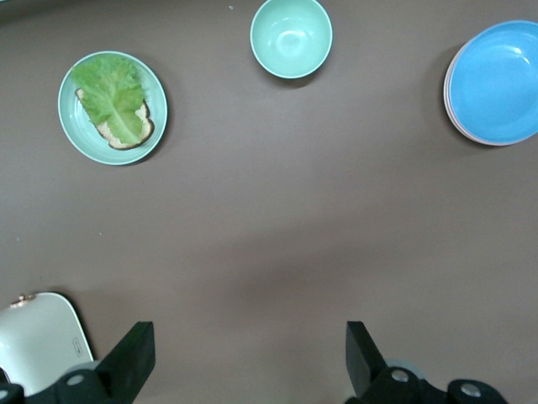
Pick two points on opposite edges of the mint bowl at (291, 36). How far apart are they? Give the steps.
Actual span ~ 13.5 cm
Edge pixels: (250, 39), (332, 39)
Span in the image = 332 - 250 = 82 px
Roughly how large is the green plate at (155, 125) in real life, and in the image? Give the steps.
Actual span ~ 19.9 cm
Edge pixels: (112, 51), (112, 164)
Span in the image = 164 - 51 = 113 px
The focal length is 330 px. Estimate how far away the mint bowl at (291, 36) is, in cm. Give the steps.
Depth = focal length * actual span / span in the image = 330 * 13.5 / 82 = 54.3 cm
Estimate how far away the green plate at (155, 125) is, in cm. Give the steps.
Depth = focal length * actual span / span in the image = 330 * 19.9 / 113 = 58.1 cm
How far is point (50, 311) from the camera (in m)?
0.61
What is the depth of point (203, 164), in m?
0.62
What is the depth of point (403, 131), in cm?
59.9
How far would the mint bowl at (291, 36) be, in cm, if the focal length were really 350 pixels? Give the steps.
Depth = focal length * actual span / span in the image = 350 * 13.5 / 82 = 57.6 cm
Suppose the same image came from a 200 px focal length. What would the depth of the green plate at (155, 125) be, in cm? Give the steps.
Depth = focal length * actual span / span in the image = 200 * 19.9 / 113 = 35.2 cm
